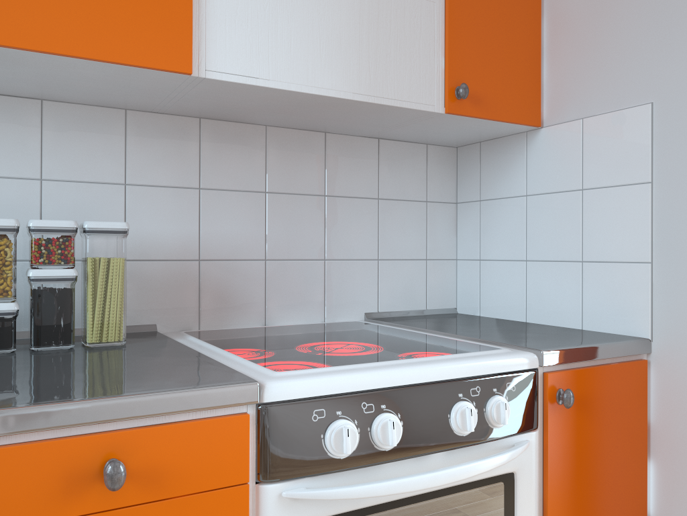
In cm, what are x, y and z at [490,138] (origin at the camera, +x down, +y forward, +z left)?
(-35, 182, -50)

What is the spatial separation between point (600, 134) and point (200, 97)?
99 cm

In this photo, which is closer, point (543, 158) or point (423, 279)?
point (543, 158)

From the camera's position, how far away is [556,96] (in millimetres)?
1625

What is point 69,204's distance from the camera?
1399 millimetres

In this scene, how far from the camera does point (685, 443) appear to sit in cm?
132

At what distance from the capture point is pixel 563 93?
160cm

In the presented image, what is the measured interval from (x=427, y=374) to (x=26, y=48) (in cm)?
91

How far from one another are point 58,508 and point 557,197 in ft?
4.51

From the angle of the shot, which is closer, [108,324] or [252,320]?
[108,324]

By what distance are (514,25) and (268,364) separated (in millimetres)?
1154

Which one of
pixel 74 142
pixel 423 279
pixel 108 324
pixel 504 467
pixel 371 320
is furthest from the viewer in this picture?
pixel 423 279

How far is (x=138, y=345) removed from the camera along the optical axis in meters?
1.25

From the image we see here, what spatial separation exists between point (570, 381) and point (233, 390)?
75 cm

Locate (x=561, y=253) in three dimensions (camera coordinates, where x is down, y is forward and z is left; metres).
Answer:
(0.01, 1.60, -0.64)

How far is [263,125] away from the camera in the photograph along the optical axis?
164 cm

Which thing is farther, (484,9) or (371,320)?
(371,320)

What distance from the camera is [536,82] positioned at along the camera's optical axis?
5.40 ft

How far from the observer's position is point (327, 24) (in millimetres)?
1339

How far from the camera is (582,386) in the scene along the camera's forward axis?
1267mm

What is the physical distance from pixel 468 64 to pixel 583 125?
0.34 metres

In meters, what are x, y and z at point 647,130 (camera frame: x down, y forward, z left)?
(-0.28, 1.39, -0.75)

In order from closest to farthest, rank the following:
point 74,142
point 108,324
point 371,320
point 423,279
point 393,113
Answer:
point 108,324, point 74,142, point 393,113, point 371,320, point 423,279
